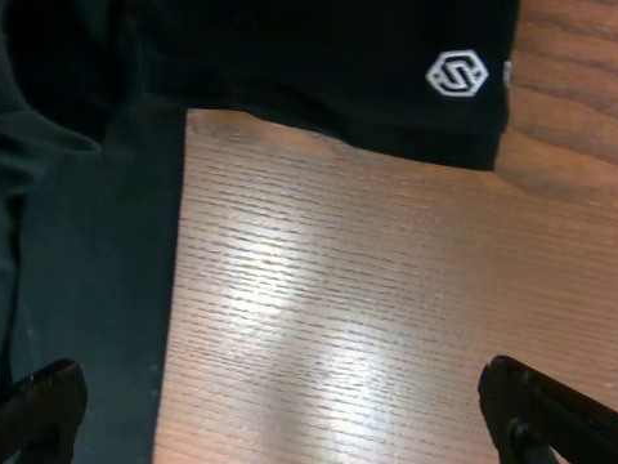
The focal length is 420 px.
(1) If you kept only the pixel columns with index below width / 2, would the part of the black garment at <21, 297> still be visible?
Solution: yes
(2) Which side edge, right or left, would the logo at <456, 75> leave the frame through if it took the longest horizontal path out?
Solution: left
